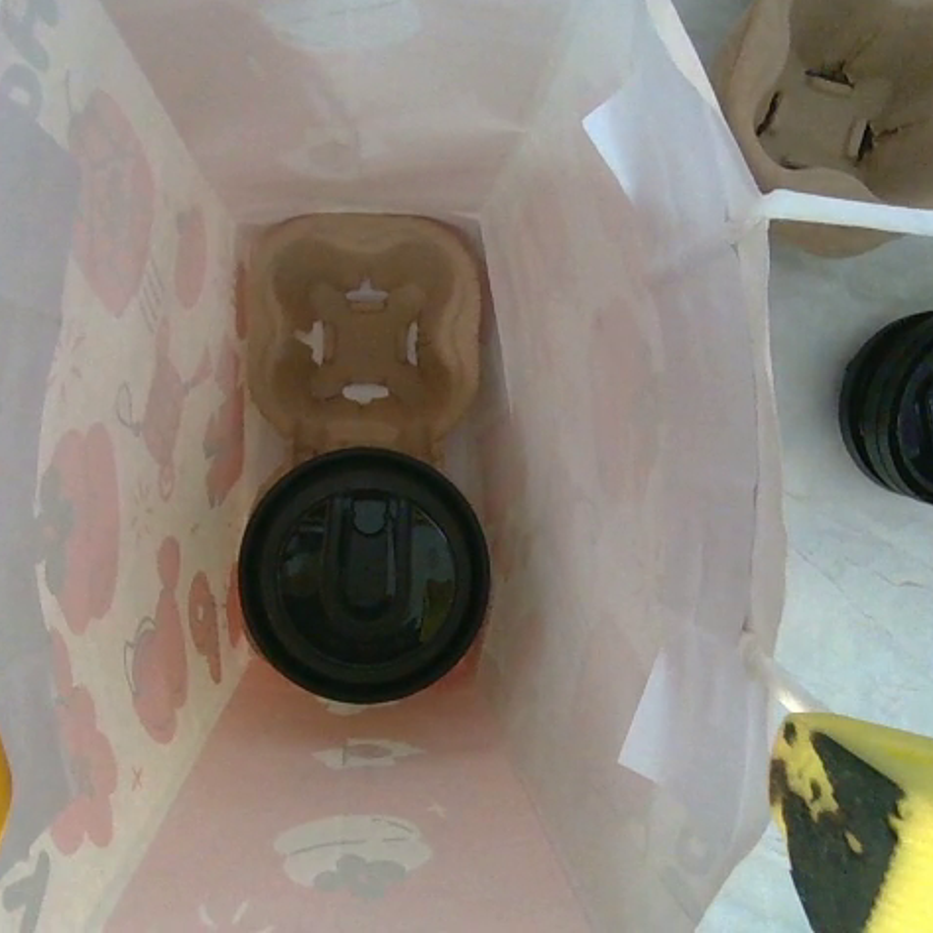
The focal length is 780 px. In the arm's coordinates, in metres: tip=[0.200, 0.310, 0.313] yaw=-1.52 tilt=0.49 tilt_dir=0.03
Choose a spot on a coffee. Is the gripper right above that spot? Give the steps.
Coffee: pixel (365, 573)
Going straight down, the gripper lands at: (380, 583)
Gap right in the image ≈ -0.006 m
Gap up in the image ≈ 0.003 m
Image right, in the arm's axes = (cos(yaw), sin(yaw)) = (cos(-1.52), sin(-1.52)) = (0.051, -0.999)
Image up, in the arm's axes = (-sin(yaw), cos(yaw)) = (0.999, 0.051)
Move = gap right × image right + gap up × image up = -0.006 × (0.051, -0.999) + 0.003 × (0.999, 0.051) = (0.003, 0.006) m
Goal = tip + move = (0.200, 0.310) + (0.003, 0.006) = (0.203, 0.316) m
Distance to move = √(0.003² + 0.006²) = 0.007 m
Lined up (within 0.02 m)? 0.007 < 0.02, so yes
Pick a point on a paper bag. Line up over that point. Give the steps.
Paper bag: pixel (650, 382)
Going straight down, the gripper lands at: (380, 583)
Gap right in the image ≈ 0.062 m
Gap up in the image ≈ 0.055 m
Image right, in the arm's axes = (cos(yaw), sin(yaw)) = (cos(-1.52), sin(-1.52)) = (0.051, -0.999)
Image up, in the arm's axes = (-sin(yaw), cos(yaw)) = (0.999, 0.051)
Move = gap right × image right + gap up × image up = 0.062 × (0.051, -0.999) + 0.055 × (0.999, 0.051) = (0.058, -0.059) m
Goal = tip + move = (0.200, 0.310) + (0.058, -0.059) = (0.258, 0.251) m
Distance to move = √(0.058² + (-0.059)²) = 0.083 m
Lined up to begin with (within 0.02 m)? 0.083 ≥ 0.02, so no
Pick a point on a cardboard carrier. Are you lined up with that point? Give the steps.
Cardboard carrier: pixel (361, 343)
Going straight down, the gripper lands at: (380, 583)
Gap right in the image ≈ -0.008 m
Gap up in the image ≈ 0.103 m
Image right, in the arm's axes = (cos(yaw), sin(yaw)) = (cos(-1.52), sin(-1.52)) = (0.051, -0.999)
Image up, in the arm's axes = (-sin(yaw), cos(yaw)) = (0.999, 0.051)
Move = gap right × image right + gap up × image up = -0.008 × (0.051, -0.999) + 0.103 × (0.999, 0.051) = (0.102, 0.013) m
Goal = tip + move = (0.200, 0.310) + (0.102, 0.013) = (0.302, 0.323) m
Distance to move = √(0.102² + 0.013²) = 0.103 m
Lined up (within 0.02 m)? 0.103 ≥ 0.02, so no
